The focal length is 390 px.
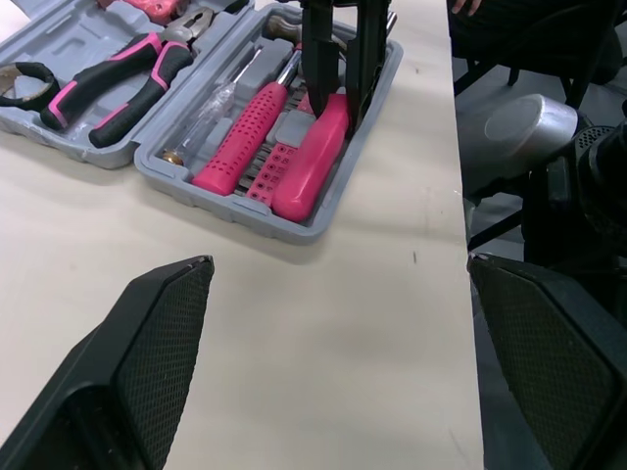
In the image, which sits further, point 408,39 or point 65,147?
point 408,39

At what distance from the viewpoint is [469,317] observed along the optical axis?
0.215 meters

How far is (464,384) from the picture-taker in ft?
0.644

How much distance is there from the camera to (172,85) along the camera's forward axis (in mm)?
255

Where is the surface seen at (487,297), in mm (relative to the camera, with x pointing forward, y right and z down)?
(94, 43, 16)

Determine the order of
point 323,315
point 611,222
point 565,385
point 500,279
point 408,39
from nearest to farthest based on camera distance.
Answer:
point 565,385, point 500,279, point 323,315, point 611,222, point 408,39

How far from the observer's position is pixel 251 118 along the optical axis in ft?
0.799

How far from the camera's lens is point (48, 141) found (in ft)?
0.736

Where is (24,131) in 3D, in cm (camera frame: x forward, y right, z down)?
(22.8, -17.2, -6.1)

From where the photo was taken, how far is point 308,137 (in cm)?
23.0

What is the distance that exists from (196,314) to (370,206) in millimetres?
169

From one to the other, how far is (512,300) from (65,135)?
0.251m

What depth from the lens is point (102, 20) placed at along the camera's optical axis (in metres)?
0.284

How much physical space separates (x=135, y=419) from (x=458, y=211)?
9.07 inches

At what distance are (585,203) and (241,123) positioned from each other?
9.85 inches

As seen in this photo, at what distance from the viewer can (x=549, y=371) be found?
0.226ft

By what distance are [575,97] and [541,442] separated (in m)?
1.049

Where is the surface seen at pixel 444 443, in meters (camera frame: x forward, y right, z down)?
(0.181, 0.062, 0.099)

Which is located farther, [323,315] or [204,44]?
[204,44]

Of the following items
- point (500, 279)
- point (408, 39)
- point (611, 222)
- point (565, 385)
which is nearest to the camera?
point (565, 385)

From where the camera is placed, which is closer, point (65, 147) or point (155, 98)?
point (65, 147)

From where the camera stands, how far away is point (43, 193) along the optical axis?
8.73 inches

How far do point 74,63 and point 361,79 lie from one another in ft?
0.646
